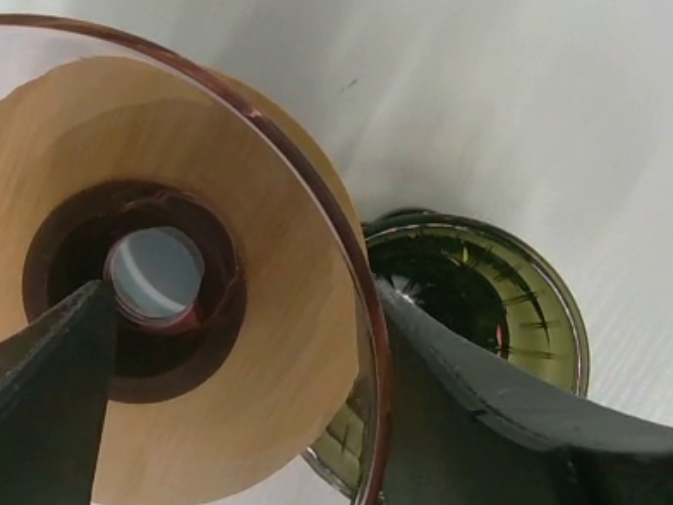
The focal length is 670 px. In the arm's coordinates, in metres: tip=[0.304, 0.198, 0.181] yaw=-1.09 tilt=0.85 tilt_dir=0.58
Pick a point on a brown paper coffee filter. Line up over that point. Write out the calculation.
Brown paper coffee filter: at (103, 119)
Where the gripper would land: (245, 280)
Gap right in the image ~ -0.035 m
Gap up in the image ~ 0.042 m
Image right, in the arm's axes = (cos(yaw), sin(yaw)) = (cos(-1.09), sin(-1.09)) = (0.462, -0.887)
Image up, in the arm's axes = (-sin(yaw), cos(yaw)) = (0.887, 0.462)
Move = gap right * image right + gap up * image up = -0.035 * (0.462, -0.887) + 0.042 * (0.887, 0.462) = (0.021, 0.050) m
Target = tip + move = (0.304, 0.198) + (0.021, 0.050) = (0.325, 0.248) m
Length of the move = sqrt(0.021**2 + 0.050**2) = 0.054 m
Lined up before moving (within 0.02 m)? 0.054 >= 0.02, so no
